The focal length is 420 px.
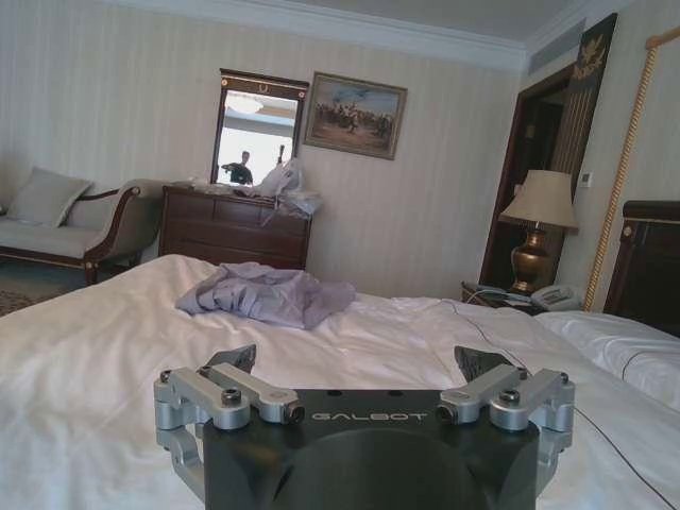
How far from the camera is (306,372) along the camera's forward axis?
895mm

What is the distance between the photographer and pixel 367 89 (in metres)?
3.510

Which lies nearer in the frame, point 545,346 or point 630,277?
point 545,346

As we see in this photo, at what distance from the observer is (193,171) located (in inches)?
142.22

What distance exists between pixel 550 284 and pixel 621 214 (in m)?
0.634

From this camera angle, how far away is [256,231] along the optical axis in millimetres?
3215

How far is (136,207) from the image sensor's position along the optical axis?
10.065ft

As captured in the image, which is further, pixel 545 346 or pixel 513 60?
pixel 513 60

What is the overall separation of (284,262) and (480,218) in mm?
1784

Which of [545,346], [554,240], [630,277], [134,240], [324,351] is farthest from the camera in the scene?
[134,240]

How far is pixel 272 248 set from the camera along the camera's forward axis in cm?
323.5

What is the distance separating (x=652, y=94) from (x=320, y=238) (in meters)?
2.477

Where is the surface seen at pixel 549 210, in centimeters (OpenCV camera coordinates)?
(116.2, -25.4, 224.5)

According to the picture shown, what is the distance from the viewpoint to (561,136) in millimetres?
2701

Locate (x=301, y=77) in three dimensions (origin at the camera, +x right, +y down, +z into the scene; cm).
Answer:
(-28.9, -152.7, 350.2)

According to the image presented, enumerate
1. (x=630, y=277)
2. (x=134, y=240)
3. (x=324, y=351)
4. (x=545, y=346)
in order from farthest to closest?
(x=134, y=240), (x=630, y=277), (x=545, y=346), (x=324, y=351)

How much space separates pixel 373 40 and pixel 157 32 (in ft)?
5.912

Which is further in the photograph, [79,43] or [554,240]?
[79,43]

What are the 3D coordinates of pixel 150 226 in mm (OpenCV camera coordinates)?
(-1540, -257, 3452)

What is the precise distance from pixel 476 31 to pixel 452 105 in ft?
1.959

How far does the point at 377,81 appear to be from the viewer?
3.509 metres

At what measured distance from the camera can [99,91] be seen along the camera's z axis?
3.505m

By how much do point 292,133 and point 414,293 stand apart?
1778 mm
